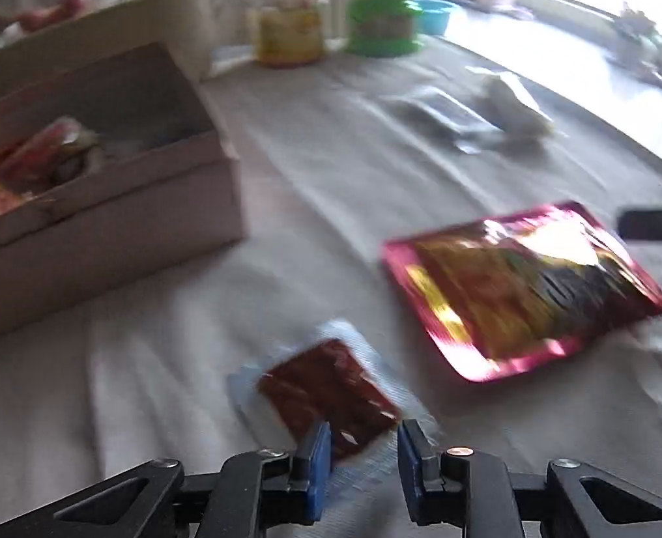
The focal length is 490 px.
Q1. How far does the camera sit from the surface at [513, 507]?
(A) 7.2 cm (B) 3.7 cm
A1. (A) 7.2 cm

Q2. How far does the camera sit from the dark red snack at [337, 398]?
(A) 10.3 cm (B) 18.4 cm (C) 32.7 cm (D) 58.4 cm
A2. (B) 18.4 cm

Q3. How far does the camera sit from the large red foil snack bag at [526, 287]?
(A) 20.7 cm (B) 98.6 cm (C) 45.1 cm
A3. (A) 20.7 cm

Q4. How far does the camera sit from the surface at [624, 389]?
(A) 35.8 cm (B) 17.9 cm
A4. (B) 17.9 cm

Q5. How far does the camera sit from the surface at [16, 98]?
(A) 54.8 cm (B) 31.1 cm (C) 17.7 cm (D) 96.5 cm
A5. (B) 31.1 cm

